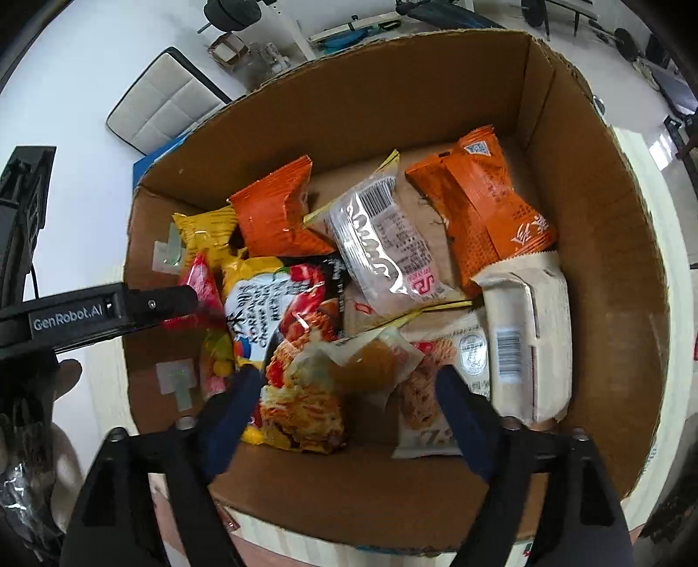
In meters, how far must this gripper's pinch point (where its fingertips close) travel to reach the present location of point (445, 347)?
0.065

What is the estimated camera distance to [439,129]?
6.53 inches

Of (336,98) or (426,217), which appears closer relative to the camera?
(336,98)

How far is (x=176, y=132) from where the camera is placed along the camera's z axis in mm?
662

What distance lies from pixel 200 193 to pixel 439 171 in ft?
0.697

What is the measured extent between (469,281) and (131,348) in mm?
266

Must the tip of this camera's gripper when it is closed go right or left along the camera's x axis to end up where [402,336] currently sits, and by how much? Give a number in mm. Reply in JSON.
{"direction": "right", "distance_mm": 35}

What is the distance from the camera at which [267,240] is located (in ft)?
0.623

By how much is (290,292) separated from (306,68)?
0.147 meters

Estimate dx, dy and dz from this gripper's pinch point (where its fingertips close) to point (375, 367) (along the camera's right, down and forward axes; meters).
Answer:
(0.017, 0.008, 0.030)

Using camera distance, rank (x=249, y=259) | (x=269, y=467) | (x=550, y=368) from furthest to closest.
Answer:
(x=249, y=259) > (x=269, y=467) > (x=550, y=368)

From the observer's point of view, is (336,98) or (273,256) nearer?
(336,98)

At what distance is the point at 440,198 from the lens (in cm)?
17.1

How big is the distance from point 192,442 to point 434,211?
189mm

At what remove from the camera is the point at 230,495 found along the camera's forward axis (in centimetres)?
12.3

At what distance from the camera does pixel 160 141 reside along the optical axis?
2.203 feet

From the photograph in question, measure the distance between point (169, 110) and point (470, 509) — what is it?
3.452ft

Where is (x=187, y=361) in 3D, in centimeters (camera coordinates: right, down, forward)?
(-15.2, 6.5, 22.3)

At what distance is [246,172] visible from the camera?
0.203 m

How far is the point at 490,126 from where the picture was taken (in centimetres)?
14.9

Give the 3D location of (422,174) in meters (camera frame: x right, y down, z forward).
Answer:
(0.056, -0.087, 0.176)

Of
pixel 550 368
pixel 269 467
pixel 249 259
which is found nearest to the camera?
pixel 550 368

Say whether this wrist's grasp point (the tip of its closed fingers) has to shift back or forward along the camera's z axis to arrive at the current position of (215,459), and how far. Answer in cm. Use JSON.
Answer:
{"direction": "back", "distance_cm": 6.5}

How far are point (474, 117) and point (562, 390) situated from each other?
193 mm

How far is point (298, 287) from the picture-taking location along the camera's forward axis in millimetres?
184

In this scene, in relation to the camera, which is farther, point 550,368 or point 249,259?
point 249,259

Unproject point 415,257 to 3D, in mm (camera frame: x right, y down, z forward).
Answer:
(42, -22, 155)
